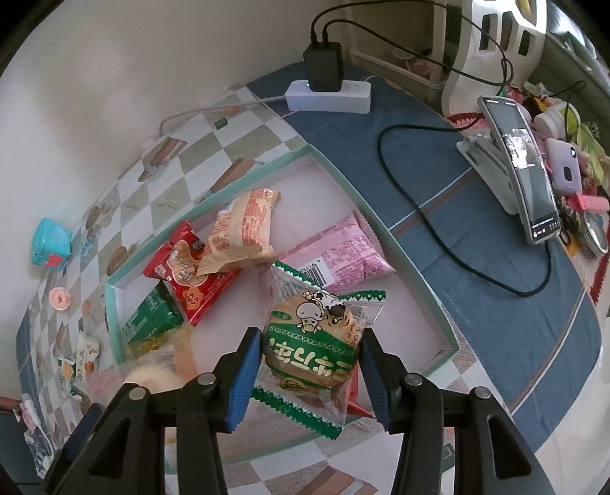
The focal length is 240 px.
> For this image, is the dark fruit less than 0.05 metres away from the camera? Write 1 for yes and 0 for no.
I don't see a dark fruit.
> Where along the depth axis is point (x=369, y=414), counting from the camera? Use a full sentence.
Judging by eye, point (x=369, y=414) is 0.12 metres from the camera.
